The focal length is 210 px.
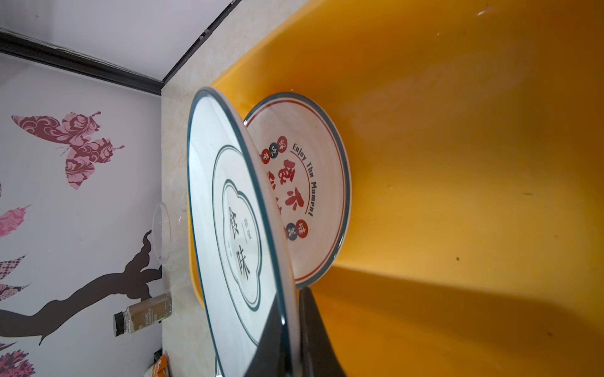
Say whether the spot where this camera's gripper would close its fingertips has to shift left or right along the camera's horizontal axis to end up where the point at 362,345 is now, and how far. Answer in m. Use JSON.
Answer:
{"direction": "right", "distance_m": 0.053}

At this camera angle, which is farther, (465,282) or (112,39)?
(112,39)

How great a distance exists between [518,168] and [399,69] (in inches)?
3.95

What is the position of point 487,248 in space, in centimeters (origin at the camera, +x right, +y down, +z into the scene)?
(12.3, 4.1, 13.4)

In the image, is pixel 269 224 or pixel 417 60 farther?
pixel 417 60

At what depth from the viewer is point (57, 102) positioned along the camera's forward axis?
499mm

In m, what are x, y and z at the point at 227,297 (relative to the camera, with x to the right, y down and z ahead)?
(-0.058, 0.097, 0.185)

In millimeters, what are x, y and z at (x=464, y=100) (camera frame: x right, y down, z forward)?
(115, -49, 142)

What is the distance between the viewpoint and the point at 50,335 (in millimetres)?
471

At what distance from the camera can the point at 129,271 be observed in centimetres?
57.8

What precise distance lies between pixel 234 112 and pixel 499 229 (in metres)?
0.169

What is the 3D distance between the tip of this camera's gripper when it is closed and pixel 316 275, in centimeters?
10.8

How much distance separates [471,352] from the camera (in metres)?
0.135

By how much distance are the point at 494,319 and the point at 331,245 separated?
0.111 metres

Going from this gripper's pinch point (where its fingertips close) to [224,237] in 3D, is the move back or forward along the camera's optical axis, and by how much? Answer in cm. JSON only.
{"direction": "forward", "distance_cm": 9.0}

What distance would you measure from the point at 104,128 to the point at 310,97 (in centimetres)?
61.4

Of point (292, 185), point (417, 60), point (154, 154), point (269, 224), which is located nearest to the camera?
point (269, 224)

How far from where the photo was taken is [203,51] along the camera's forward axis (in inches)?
16.56

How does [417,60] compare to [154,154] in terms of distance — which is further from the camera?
[154,154]

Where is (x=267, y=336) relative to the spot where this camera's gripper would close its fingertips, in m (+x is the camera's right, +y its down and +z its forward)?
(-0.007, -0.004, -0.028)

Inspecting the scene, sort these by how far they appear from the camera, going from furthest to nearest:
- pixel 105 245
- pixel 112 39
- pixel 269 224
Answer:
pixel 105 245 > pixel 112 39 > pixel 269 224

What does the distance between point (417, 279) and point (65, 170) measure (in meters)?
0.729

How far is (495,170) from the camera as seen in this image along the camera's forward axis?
13.2 centimetres

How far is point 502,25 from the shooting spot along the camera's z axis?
129 mm

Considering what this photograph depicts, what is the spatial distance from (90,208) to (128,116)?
0.813 feet

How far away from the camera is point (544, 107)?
0.119m

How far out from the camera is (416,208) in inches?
6.35
